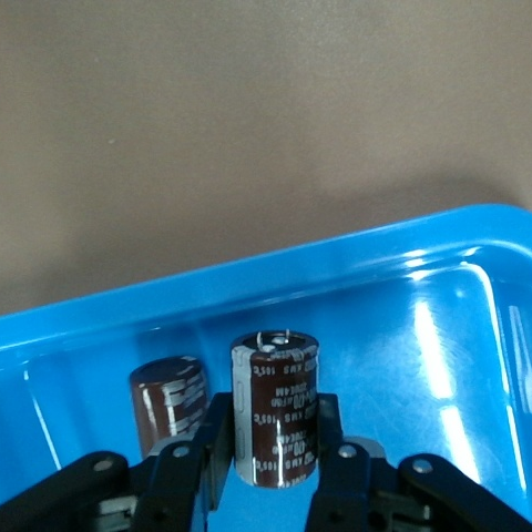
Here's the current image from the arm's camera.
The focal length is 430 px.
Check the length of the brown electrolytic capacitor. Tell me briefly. Looks like 51 mm.
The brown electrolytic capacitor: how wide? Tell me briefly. Around 27 mm, I'd say.
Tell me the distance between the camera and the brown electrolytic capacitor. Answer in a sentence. The brown electrolytic capacitor sits about 136 mm away.
